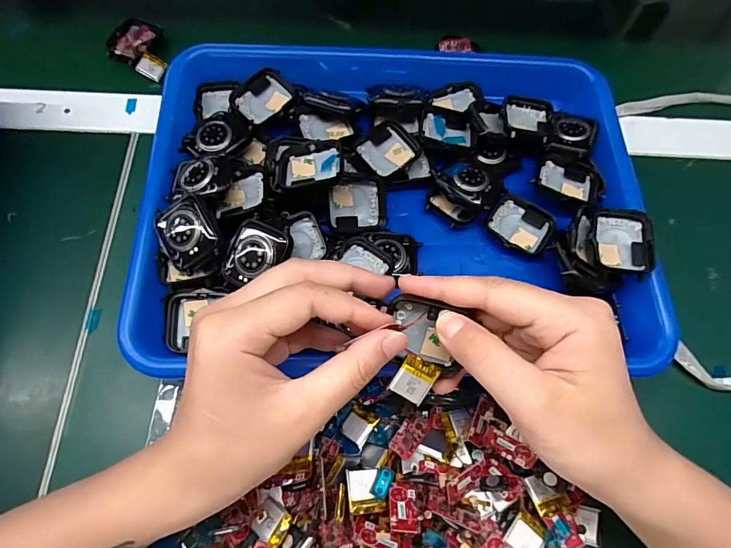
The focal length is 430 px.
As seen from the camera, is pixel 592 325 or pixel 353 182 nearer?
pixel 592 325

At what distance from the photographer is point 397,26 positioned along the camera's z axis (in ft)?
3.577

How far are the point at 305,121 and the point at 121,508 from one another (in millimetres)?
259

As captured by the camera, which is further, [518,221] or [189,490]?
[518,221]

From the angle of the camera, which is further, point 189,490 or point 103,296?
point 103,296

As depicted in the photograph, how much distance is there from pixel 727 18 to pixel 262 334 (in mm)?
1005

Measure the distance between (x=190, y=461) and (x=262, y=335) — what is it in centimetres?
6.0

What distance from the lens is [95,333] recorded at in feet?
0.928

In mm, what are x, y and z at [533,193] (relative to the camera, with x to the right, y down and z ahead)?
(117, -56, 305)

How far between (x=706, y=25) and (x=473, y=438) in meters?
0.918

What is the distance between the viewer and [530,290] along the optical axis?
19.0 cm

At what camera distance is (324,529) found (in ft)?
0.753

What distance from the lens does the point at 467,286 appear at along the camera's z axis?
19.6 centimetres

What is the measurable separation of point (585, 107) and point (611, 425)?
0.265 metres

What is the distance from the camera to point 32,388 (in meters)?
0.268

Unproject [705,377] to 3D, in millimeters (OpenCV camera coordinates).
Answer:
(221, 67, 283)

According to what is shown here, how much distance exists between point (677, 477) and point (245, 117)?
0.322 metres

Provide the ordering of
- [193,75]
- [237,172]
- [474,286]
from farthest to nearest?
1. [193,75]
2. [237,172]
3. [474,286]

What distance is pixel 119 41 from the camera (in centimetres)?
38.2

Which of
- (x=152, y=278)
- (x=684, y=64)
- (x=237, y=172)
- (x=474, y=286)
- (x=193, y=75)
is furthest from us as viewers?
(x=684, y=64)

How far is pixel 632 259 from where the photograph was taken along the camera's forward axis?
27.8cm

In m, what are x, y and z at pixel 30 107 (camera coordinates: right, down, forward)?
(-0.264, -0.131, 0.345)

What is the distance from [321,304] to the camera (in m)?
0.182
